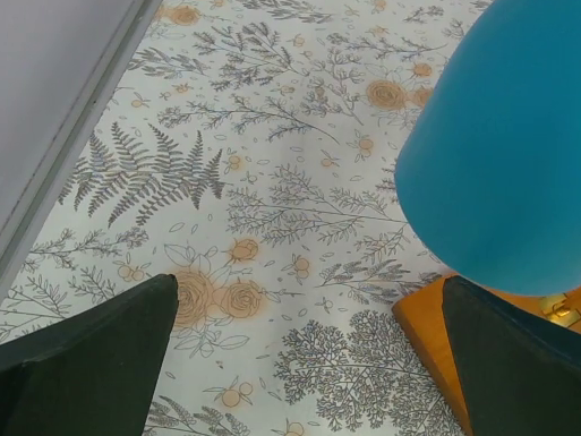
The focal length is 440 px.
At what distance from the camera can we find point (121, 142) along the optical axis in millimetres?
385

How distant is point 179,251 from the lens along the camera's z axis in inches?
13.33

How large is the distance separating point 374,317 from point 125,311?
23.7 cm

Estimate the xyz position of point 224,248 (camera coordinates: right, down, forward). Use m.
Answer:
(-0.050, 0.024, 0.342)

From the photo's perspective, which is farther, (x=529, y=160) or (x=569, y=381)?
(x=529, y=160)

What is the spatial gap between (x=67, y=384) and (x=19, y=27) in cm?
36.6

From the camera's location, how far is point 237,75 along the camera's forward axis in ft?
1.41

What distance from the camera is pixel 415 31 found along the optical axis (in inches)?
18.65

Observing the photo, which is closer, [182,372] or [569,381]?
[569,381]

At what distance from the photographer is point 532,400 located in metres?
0.09

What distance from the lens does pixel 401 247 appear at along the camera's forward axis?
349mm

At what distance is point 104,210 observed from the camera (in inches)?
13.91

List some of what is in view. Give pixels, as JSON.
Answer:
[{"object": "blue wine glass", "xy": [543, 121]}]

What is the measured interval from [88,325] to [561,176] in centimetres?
11.5

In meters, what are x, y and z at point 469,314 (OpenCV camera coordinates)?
(0.051, 0.028, 0.122)

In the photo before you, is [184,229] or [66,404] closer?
[66,404]

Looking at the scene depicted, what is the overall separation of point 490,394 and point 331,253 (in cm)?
23.8

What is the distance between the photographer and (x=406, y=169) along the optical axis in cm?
14.9
